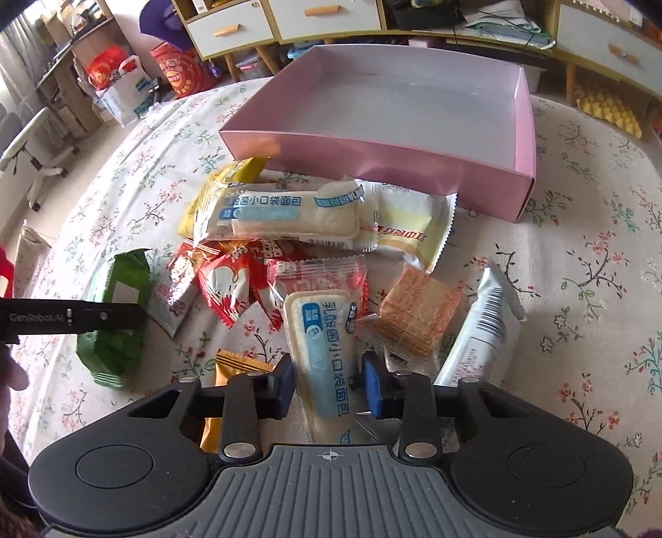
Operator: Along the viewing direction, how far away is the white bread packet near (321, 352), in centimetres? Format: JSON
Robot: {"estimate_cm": 12.1}
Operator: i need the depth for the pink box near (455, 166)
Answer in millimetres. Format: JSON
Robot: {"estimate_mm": 174}
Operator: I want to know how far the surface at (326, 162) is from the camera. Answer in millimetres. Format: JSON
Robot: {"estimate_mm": 225}
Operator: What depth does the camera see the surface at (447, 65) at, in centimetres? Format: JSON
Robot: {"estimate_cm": 26.0}
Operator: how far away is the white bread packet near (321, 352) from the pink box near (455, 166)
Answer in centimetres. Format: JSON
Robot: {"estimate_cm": 14.2}
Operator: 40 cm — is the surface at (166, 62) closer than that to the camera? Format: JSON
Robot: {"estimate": false}
